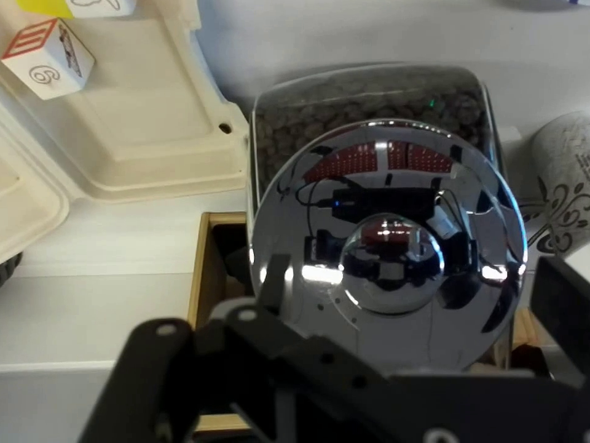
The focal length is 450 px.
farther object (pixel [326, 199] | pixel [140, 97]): pixel [140, 97]
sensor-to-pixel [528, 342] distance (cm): 36.0
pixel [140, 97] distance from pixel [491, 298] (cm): 26.5
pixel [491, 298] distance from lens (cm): 19.9
